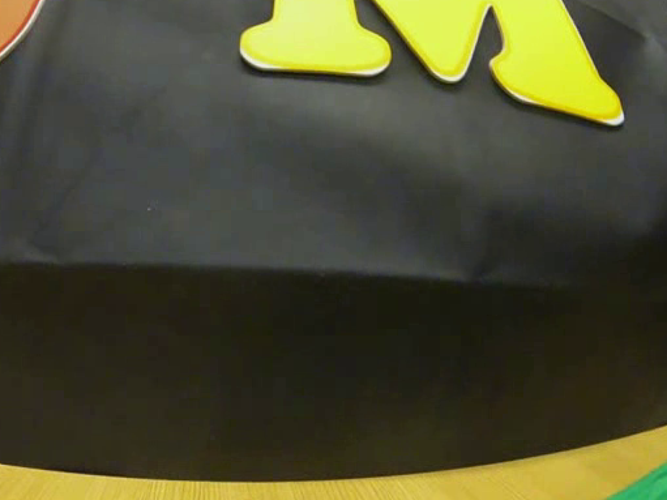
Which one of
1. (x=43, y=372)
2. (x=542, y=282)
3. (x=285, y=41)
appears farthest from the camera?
(x=542, y=282)

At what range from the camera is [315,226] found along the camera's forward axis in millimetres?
238

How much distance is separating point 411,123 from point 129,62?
189 millimetres

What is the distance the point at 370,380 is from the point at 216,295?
118mm

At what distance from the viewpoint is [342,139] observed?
0.26 m

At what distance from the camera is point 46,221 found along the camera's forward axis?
19.4cm

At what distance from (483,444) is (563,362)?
10.6 centimetres

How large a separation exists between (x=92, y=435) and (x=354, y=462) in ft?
0.62

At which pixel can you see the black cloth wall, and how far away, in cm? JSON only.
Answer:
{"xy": [210, 325], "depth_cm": 22.2}

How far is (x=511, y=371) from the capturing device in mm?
299

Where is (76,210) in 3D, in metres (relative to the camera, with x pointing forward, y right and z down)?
(0.200, -0.139, -0.031)

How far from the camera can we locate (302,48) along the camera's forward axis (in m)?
0.27

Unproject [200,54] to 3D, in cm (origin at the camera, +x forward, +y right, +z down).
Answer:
(24.3, -7.4, -15.2)

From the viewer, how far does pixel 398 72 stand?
0.28 meters

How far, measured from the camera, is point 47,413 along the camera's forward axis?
20.0 cm

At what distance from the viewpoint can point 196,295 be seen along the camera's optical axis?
216 millimetres

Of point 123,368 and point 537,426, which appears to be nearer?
point 123,368

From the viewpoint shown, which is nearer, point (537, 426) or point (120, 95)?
point (120, 95)
